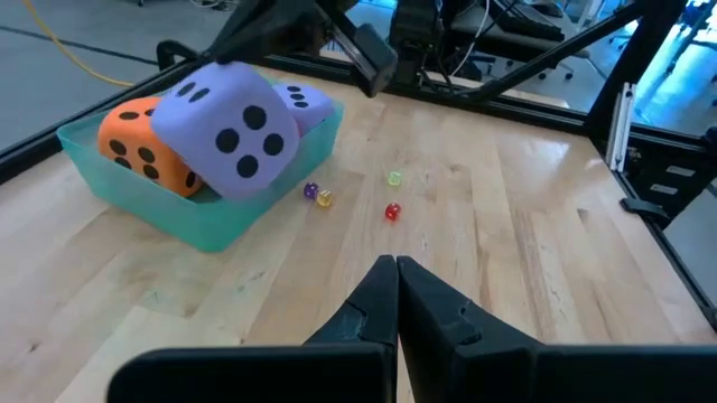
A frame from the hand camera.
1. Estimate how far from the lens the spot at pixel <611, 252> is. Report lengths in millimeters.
419
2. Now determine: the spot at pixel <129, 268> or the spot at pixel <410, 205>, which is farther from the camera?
spot at pixel <410, 205>
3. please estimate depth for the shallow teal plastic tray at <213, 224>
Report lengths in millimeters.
311
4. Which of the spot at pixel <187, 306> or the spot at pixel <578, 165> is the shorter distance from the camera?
spot at pixel <187, 306>
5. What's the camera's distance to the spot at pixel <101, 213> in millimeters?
353
